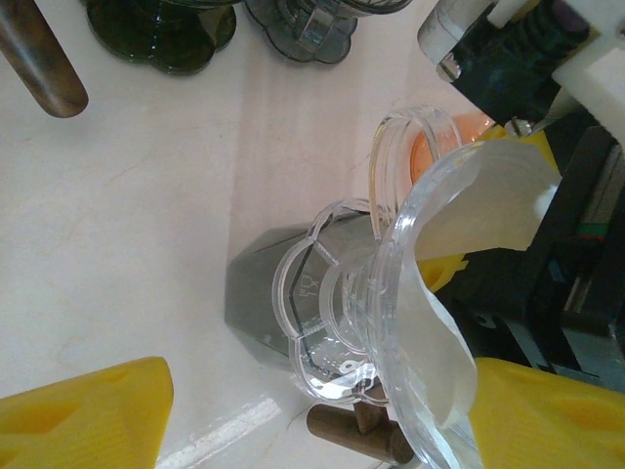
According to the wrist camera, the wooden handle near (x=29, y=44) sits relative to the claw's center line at 0.074 m up.
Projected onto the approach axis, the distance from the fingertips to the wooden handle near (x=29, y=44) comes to 0.102 m.
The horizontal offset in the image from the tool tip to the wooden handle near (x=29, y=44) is 0.117 m to the left.
